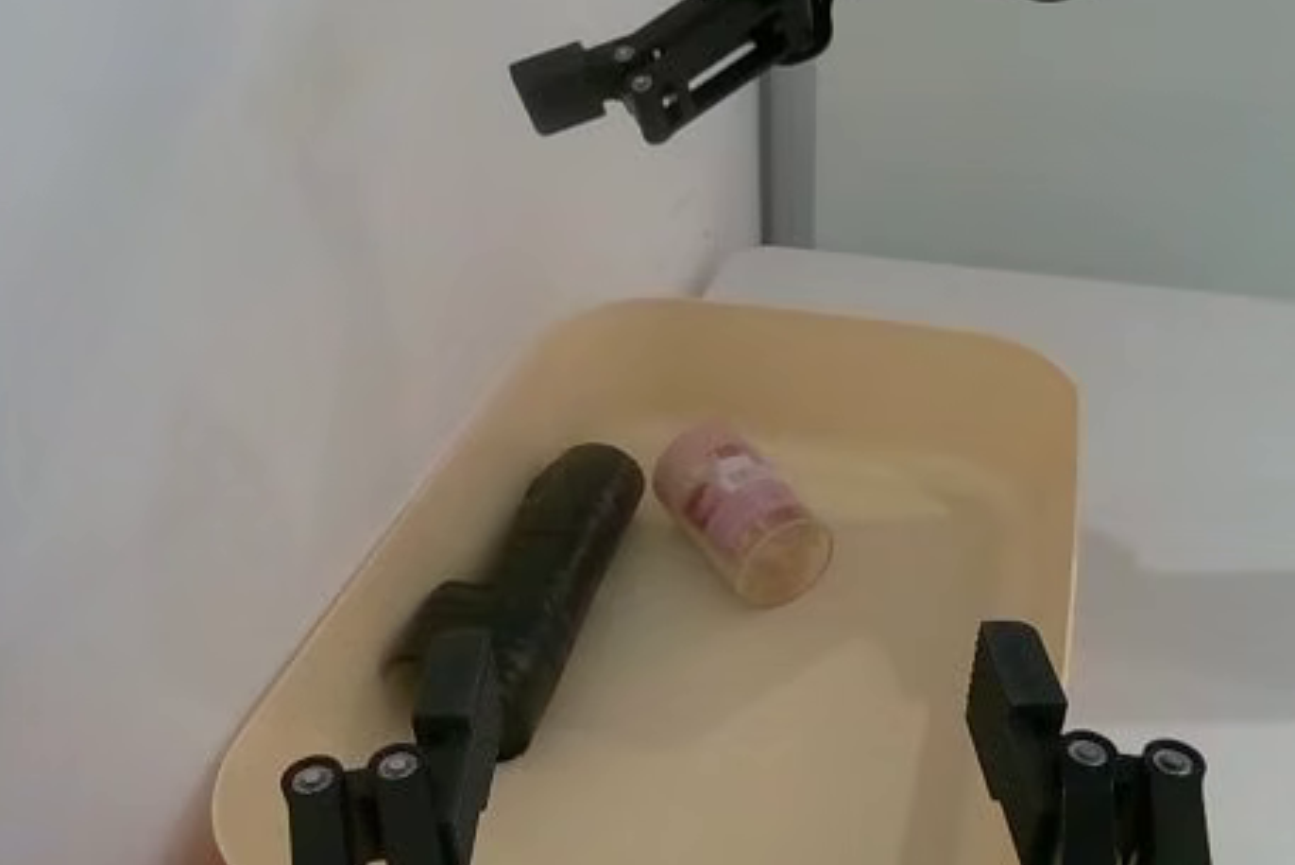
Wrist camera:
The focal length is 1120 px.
distance from camera to the pink jar: 18.7 inches
the pink jar max extent: 3.6 inches
the garbage bag z distance from camera: 17.3 inches
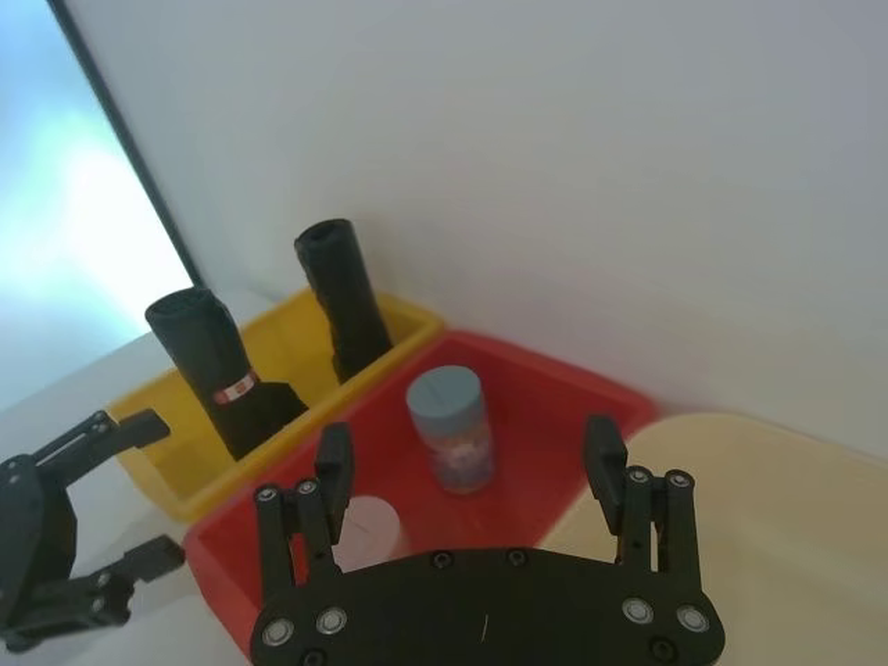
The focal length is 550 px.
distance from camera to the cream tub: 14.0 inches
the cream tub max extent: 3.5 inches
